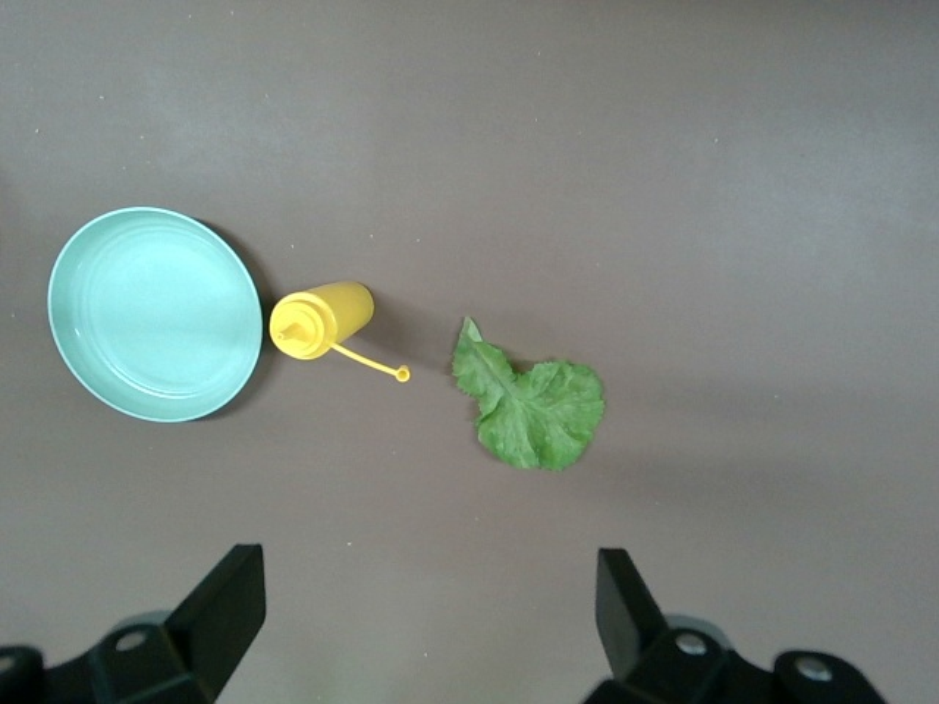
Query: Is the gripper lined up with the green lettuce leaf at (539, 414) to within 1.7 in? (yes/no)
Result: no
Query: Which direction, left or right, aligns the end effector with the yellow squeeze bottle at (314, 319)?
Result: Pretty sure it's left.
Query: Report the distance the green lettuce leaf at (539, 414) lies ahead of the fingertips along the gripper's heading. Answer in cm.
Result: I'd say 37.3 cm.
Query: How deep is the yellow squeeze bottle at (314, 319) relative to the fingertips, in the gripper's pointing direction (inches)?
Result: 9.1 in forward.
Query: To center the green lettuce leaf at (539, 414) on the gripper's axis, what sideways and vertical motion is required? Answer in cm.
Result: It's 7.7 cm right and 4.0 cm down.
